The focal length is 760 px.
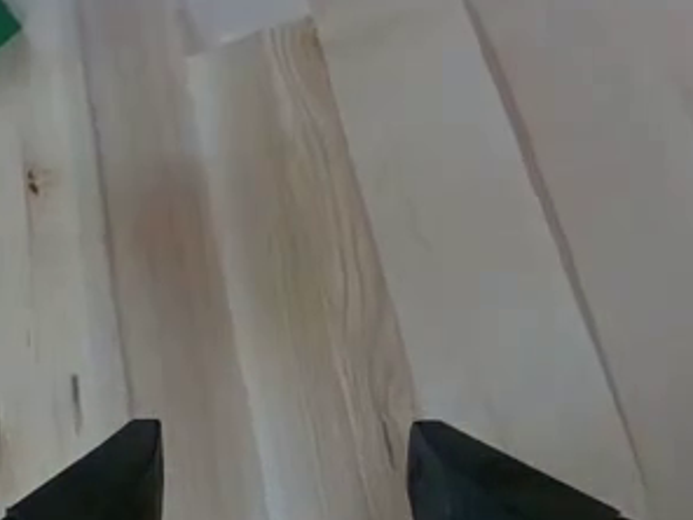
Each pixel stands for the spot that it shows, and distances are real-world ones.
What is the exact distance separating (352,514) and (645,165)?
11.8 centimetres

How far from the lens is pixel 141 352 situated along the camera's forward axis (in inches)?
8.33

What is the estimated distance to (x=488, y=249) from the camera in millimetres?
210

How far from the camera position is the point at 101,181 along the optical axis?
23.8 centimetres

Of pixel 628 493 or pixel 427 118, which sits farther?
pixel 427 118

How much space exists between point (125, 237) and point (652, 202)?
0.479 ft

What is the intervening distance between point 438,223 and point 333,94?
55 mm

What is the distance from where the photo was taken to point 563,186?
8.45 inches

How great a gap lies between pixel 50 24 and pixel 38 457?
158 millimetres

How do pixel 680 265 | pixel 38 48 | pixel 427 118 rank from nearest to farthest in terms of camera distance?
pixel 680 265, pixel 427 118, pixel 38 48

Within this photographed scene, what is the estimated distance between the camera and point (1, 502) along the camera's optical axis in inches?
7.81

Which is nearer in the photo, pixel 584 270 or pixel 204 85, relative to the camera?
pixel 584 270

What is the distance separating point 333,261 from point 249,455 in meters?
0.059

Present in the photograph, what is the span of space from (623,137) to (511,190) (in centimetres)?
3.2

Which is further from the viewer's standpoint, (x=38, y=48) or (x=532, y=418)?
(x=38, y=48)

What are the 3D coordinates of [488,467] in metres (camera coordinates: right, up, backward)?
(0.016, -0.024, -0.090)

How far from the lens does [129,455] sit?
0.086m

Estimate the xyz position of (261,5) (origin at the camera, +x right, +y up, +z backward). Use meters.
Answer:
(-0.029, 0.084, -0.257)

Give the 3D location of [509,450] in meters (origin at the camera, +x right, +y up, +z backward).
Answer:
(0.039, -0.046, -0.188)

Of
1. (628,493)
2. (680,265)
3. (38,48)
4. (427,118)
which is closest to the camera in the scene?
(628,493)

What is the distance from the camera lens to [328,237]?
0.716 ft

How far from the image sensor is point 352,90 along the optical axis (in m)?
0.237

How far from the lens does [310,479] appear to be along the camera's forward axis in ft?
0.626
